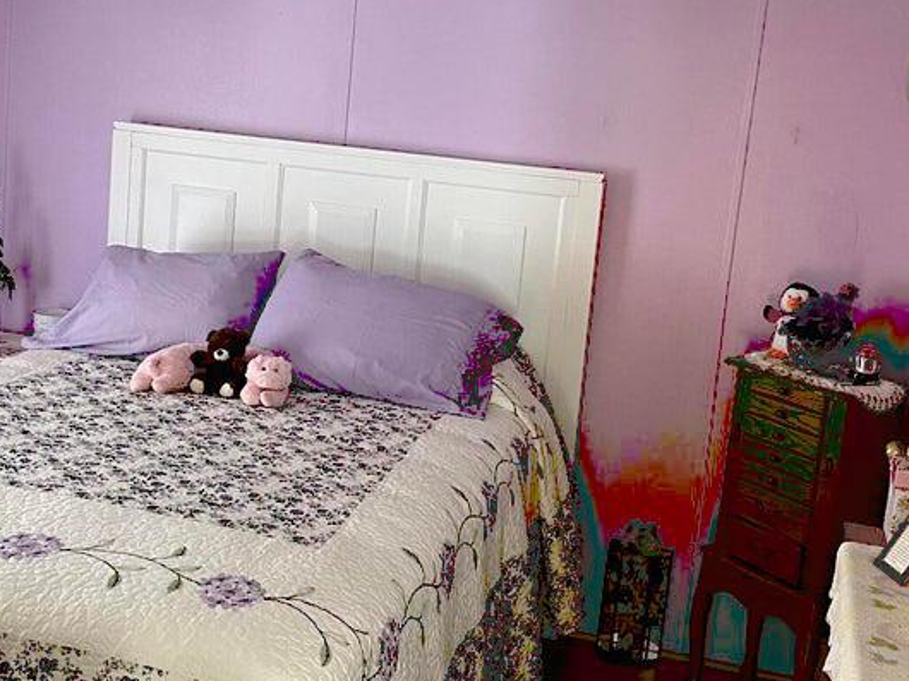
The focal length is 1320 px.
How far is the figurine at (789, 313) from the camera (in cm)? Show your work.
Edge pixels: (807, 283), (770, 353)
True span ≈ 22.4 cm
Apparent span = √((807 - 770)² + (353 - 283)²) = 79 px
Depth = focal length × true span / apparent span = 1320 × 22.4 / 79 = 374.3 cm
